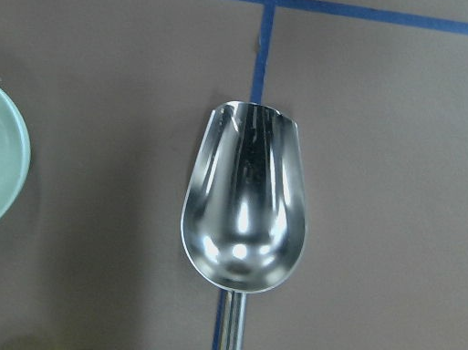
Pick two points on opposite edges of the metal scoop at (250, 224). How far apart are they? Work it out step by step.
Actual size ≈ 10.2 cm
Endpoints: (180, 228), (304, 221)
Size in pixels = √((304 − 180)² + (228 − 221)²) = 124 px
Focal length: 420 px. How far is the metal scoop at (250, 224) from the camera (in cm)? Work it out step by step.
Distance = focal length × actual size / size in pixels = 420 × 10.2 / 124 = 34.5 cm
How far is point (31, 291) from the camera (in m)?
0.380
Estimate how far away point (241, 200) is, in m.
0.342
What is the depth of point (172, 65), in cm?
38.2
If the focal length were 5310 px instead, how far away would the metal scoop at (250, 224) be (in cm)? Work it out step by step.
Distance = focal length × actual size / size in pixels = 5310 × 10.2 / 124 = 436.8 cm
